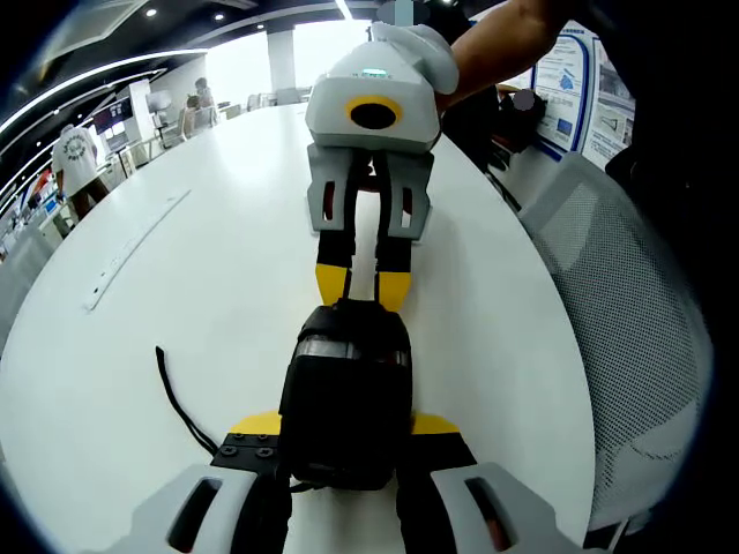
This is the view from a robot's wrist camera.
1. Am I right that the surface at (516, 202) is closer to the camera than the surface at (396, 188), or not?
no
2. Am I right that the surface at (214, 270) is closer to the camera than the surface at (476, 219), or not?
yes
3. Am I right that the surface at (173, 256) is closer to the camera than the surface at (519, 464), or not?
no
4. What is the distance between the camera and the surface at (261, 222)? [centimeters] Leave out the unit.
28.3
